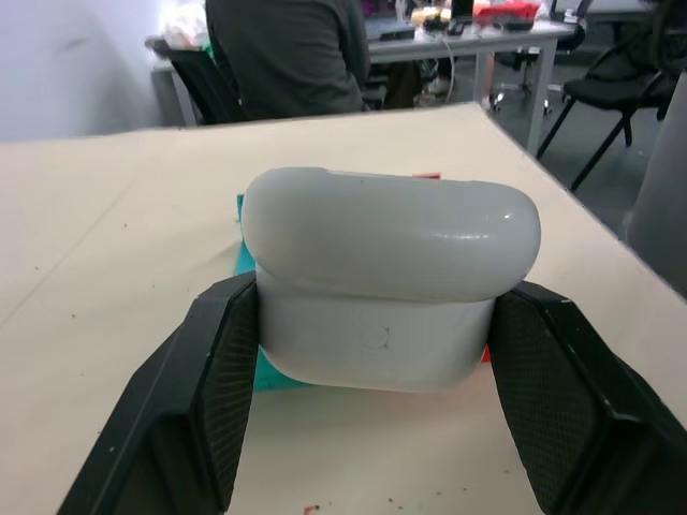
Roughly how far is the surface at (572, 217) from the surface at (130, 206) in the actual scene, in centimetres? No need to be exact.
40 centimetres
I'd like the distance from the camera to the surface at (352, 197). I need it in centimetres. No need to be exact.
It's about 8 centimetres away.
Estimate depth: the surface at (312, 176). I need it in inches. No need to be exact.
I'd say 3 inches.
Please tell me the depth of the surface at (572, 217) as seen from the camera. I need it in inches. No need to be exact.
13 inches or so.
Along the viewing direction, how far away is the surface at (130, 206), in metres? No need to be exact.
Roughly 0.40 metres from the viewpoint.
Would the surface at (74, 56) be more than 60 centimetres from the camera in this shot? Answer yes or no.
Yes
